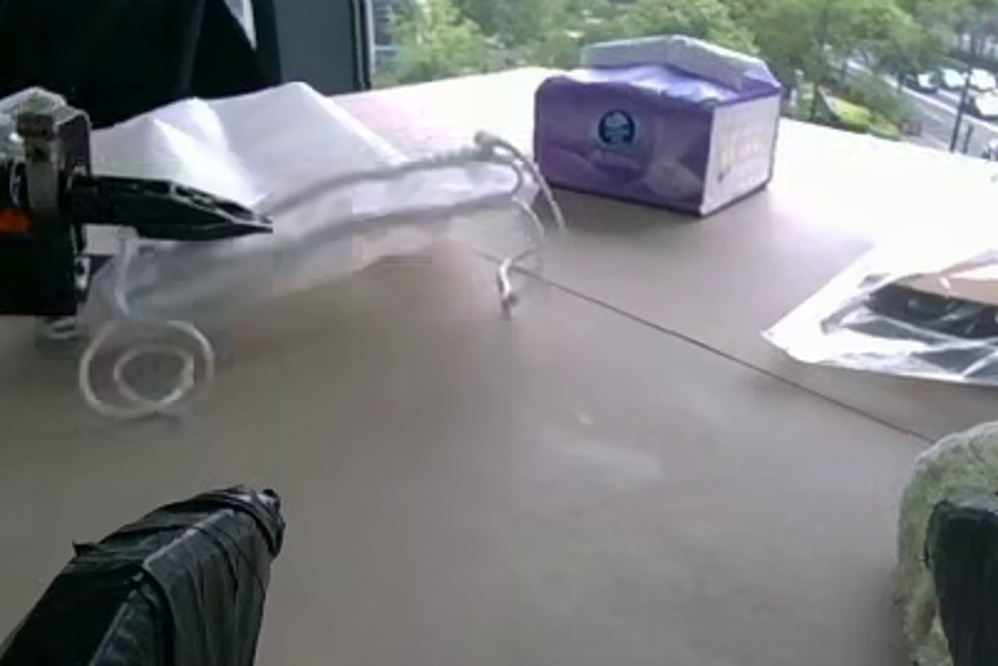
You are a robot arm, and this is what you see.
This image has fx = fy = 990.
If a curtain were drawn across the photo starting from the left edge, would the purple pack be hidden before the centre is?
=> No.
If the image were mistakenly rotated a full 360 degrees, which side of centre would the purple pack land on, left or right?
=> Right.
